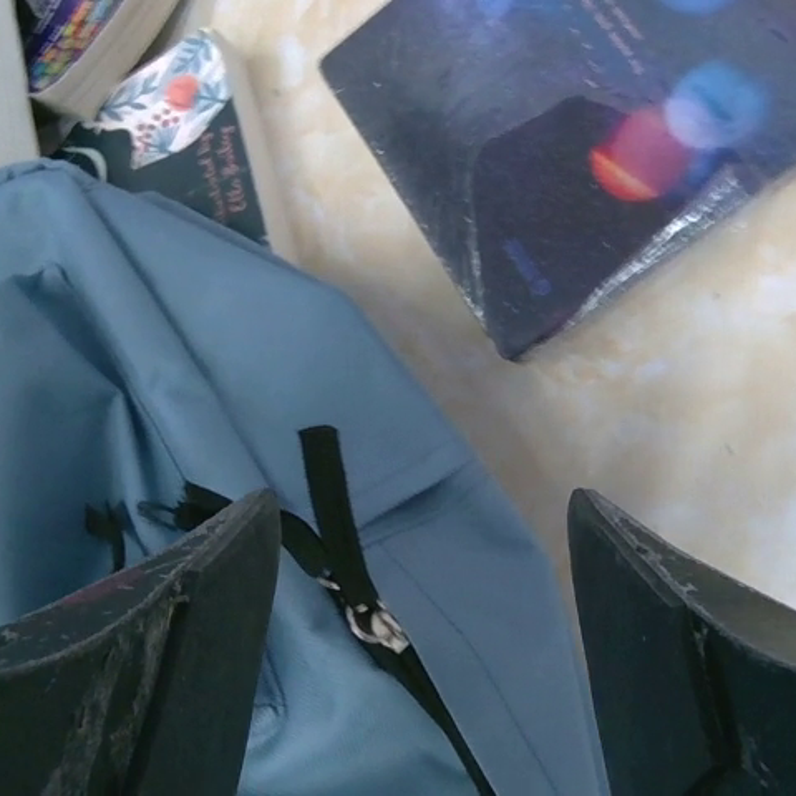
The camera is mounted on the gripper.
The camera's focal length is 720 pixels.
Relative to the camera, the black strap located at <327, 554> sits at a depth of 18.5 cm.
The gap from the gripper tips to the bag located at <63, 355> is around 15.3 cm.
Measured left/right from the fingertips, the black strap located at <327, 554> sits 2.6 cm to the left.
